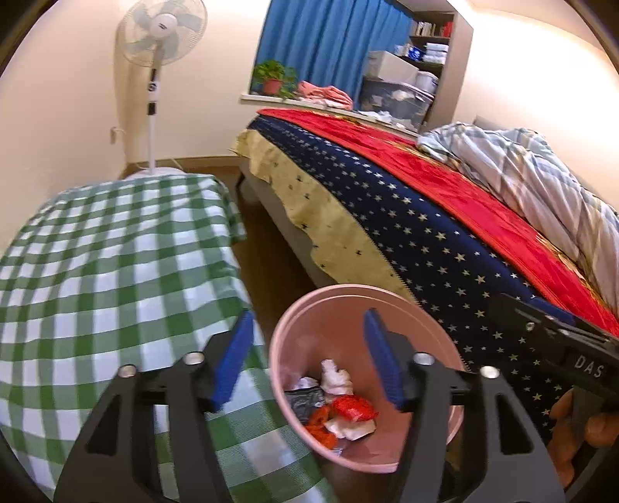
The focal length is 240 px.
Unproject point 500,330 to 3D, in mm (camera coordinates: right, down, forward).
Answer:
(236, 96, 214)

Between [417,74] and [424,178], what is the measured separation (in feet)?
8.168

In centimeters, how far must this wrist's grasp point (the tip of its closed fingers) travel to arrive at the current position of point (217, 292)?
14.8

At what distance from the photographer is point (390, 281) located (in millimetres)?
368

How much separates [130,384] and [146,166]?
1571 mm

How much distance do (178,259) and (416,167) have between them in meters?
0.435

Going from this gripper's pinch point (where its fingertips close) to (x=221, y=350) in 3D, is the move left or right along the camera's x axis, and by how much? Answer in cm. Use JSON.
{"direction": "left", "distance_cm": 3.2}

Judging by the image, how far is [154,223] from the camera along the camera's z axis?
12.28 inches

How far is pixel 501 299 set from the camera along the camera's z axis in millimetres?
118

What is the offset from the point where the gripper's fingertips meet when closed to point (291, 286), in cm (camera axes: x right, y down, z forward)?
(-6.0, 7.6, 66.4)

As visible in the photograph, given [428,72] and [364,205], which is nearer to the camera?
[364,205]

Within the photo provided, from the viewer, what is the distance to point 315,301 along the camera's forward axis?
29.9 cm

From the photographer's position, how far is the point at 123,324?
0.184 metres

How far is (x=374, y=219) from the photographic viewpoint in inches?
15.16

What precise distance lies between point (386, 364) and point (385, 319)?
0.907 feet

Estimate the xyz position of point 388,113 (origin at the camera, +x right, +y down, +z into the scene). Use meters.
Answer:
(0.740, -1.305, 1.875)

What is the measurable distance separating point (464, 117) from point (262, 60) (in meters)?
2.163

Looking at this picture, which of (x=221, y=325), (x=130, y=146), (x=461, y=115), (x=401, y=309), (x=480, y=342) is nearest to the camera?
(x=221, y=325)

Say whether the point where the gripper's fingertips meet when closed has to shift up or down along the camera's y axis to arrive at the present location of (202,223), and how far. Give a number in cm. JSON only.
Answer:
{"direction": "up", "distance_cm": 8.0}

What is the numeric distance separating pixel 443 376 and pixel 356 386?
0.405 meters

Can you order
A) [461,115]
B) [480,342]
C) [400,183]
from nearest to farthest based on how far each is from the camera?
[480,342]
[400,183]
[461,115]

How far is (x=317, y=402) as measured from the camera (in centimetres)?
34.5

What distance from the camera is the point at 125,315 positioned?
0.191 metres

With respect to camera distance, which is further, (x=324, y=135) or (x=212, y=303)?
(x=324, y=135)

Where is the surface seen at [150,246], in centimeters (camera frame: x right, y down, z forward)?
(-21.7, -0.9, 27.3)

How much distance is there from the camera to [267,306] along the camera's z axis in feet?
2.331

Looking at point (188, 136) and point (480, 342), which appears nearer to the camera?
point (480, 342)
